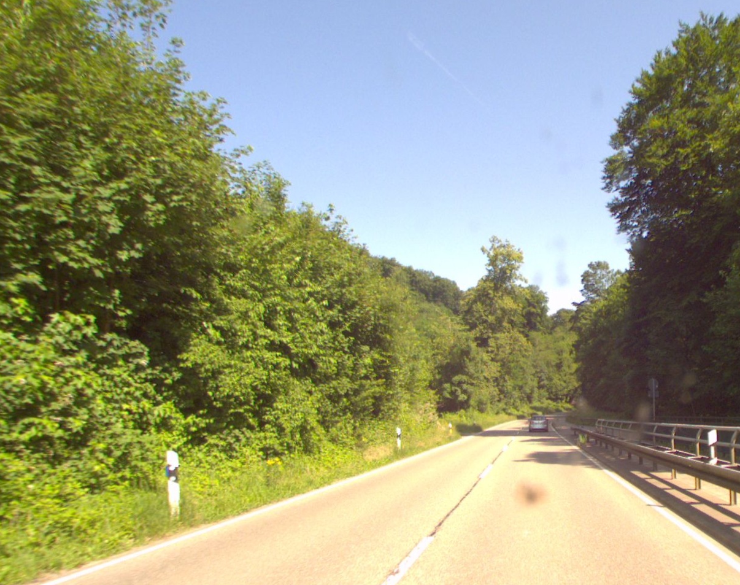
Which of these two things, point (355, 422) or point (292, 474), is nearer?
point (292, 474)

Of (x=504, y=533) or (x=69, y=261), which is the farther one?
(x=69, y=261)

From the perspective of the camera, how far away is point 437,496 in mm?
11373

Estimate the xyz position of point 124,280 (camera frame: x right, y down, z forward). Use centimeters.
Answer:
(-421, -9, 1246)

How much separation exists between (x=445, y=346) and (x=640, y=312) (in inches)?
1195

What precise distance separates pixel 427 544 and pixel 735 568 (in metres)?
3.58

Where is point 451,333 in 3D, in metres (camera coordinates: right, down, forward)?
(10.02, 4.75, 72.86)

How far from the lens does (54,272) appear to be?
467 inches

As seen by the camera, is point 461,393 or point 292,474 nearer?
point 292,474

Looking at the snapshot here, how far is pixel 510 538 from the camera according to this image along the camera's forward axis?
6895mm

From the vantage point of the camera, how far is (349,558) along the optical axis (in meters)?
6.56

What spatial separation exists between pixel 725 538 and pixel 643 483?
5.67 meters

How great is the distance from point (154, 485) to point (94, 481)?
1.18 m

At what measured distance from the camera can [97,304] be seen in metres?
13.4

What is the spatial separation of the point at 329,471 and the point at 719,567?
41.2 feet

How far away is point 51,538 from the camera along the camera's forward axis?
26.2 ft

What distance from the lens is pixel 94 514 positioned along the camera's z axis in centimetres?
880

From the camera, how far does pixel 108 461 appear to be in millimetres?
11052

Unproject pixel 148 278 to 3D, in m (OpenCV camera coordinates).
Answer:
(-4.53, -0.14, 14.79)

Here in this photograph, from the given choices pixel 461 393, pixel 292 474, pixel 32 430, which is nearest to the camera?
pixel 32 430

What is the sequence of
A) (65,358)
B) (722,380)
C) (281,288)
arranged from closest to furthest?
(65,358) → (281,288) → (722,380)

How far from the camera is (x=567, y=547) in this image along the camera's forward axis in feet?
20.0

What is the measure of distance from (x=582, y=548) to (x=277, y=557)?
3.48m
